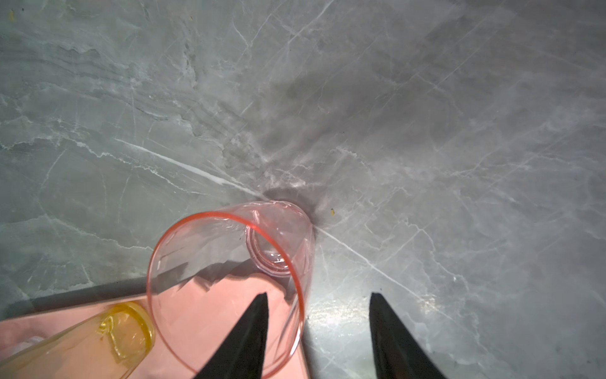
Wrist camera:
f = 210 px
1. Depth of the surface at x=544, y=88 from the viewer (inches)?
Maybe 5.6 inches.
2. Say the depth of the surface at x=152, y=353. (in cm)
Looks like 23.8 centimeters.
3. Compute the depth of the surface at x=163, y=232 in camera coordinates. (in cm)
I'd estimate 22.3 centimeters.
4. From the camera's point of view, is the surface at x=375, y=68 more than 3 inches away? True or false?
true
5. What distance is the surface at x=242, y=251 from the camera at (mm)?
Approximately 200 millimeters.
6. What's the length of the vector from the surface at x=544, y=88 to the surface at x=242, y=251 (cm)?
About 26.4 centimeters, straight-line.
